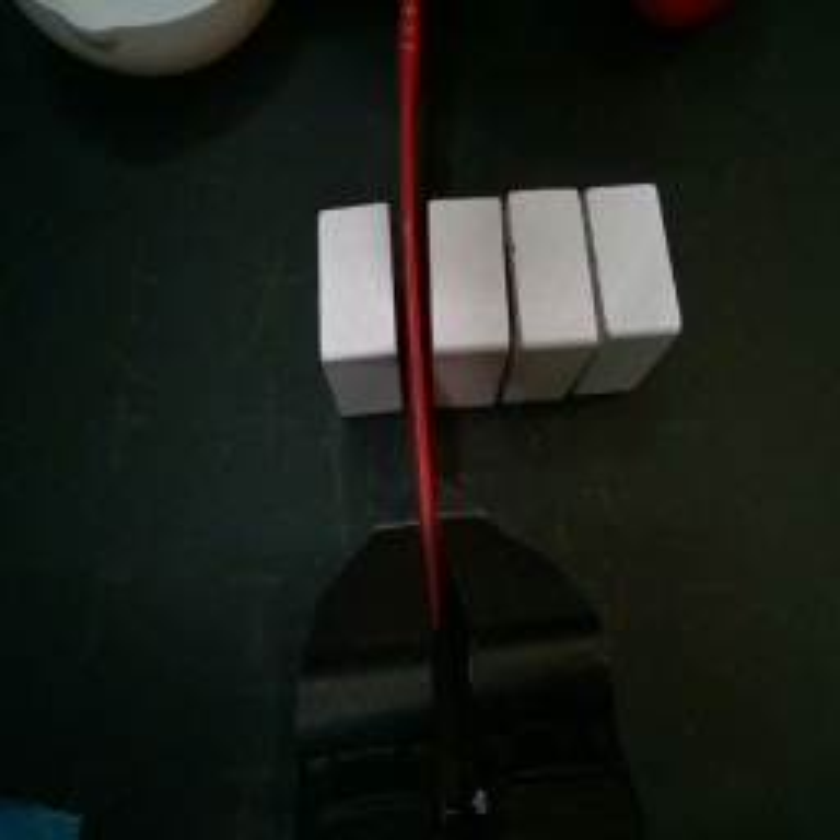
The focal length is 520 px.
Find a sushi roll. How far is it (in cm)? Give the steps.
Pixel: (503, 296)
Opposite edges: (430, 303), (505, 301)
Apparent size = √((505 - 430)² + (303 - 301)²) = 75 px
Real size ≈ 2.0 cm
Depth = focal length · real size / apparent size = 520 · 2.0 / 75 = 13.9 cm
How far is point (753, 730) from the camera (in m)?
0.15
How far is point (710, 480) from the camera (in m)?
0.17
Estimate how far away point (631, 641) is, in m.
0.15
